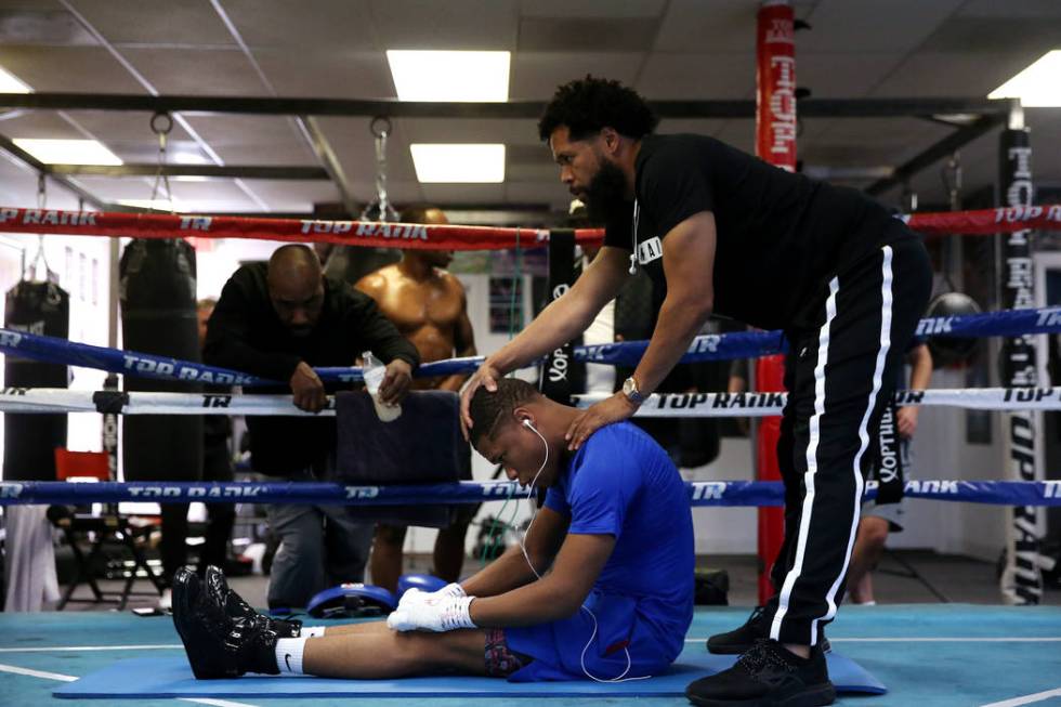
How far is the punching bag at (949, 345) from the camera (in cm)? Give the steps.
Edge pixels: (954, 291), (954, 367)
True span: about 39.0 cm
Span in pixels = 367 - 291 = 76 px
Focal length: about 1070 px
Distance = focal length * true span / span in pixels = 1070 * 39.0 / 76 = 549.1 cm
